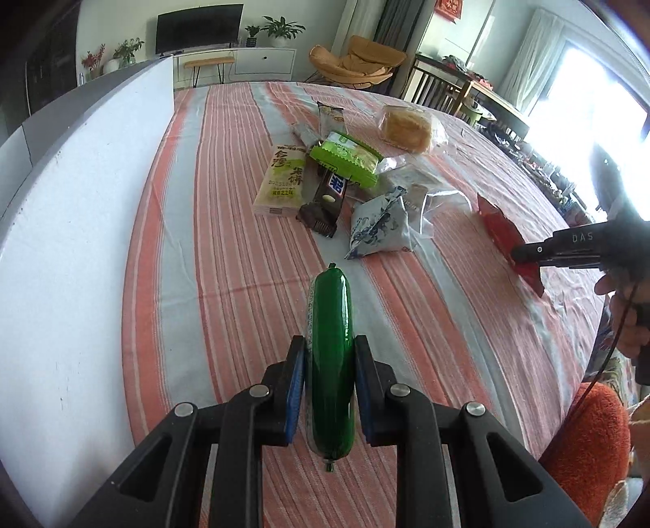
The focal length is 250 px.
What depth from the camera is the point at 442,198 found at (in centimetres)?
21.2

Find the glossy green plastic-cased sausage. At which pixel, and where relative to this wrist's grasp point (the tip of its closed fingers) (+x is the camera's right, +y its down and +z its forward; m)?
(330, 358), offset (0.001, -0.001, -0.025)

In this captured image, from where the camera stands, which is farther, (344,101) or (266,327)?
(344,101)

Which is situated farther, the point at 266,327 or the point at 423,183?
the point at 423,183

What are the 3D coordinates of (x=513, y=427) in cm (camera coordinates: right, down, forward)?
(14.0, 11.1, 12.5)

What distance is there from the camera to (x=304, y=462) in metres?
0.099

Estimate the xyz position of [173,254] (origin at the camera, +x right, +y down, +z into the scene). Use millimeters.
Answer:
(-102, -16, 143)

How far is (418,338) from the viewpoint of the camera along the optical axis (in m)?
0.151

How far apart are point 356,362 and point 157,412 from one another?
104mm

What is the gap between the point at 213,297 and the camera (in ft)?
0.444

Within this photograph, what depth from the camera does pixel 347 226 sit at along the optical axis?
0.192 meters

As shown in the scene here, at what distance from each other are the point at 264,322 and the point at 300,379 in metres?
0.050

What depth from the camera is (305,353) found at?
11.3cm

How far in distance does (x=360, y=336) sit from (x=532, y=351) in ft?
0.615

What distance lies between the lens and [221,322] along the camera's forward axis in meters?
0.129

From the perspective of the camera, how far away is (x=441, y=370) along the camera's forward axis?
142 mm

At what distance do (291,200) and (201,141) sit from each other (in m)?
0.154

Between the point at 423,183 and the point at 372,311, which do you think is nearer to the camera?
the point at 372,311
